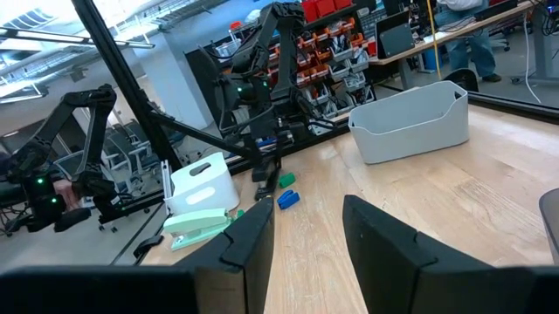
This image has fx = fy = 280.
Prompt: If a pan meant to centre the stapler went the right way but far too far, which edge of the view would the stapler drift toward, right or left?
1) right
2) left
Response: 1)

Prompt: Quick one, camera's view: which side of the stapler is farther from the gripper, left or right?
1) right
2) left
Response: 2)

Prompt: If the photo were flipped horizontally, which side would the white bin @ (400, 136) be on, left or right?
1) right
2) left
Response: 2)

